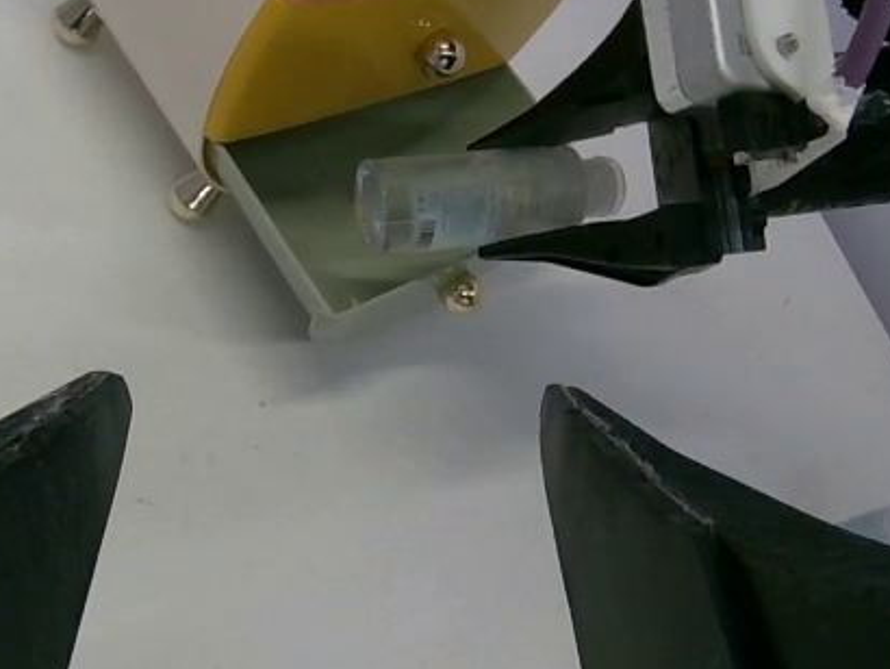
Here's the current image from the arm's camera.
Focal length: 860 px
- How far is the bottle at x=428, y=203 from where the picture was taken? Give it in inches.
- 13.4 in or so.
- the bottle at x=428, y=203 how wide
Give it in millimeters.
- Close to 37 mm.
